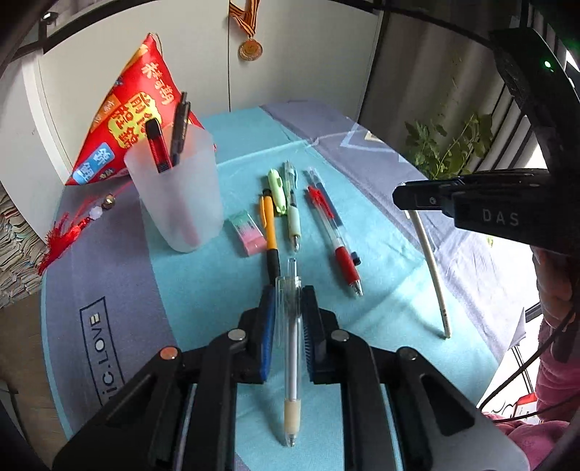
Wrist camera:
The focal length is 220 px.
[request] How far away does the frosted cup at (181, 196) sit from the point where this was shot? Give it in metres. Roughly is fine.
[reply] 0.15 metres
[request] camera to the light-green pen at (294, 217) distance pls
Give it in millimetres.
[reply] 220 millimetres
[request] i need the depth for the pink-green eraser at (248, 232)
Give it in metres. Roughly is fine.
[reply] 0.20 metres
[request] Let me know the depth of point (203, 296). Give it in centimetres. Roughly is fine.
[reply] 17 centimetres
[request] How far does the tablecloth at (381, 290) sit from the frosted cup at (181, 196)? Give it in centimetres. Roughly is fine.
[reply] 19 centimetres
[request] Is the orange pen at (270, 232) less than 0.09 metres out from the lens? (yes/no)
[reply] no
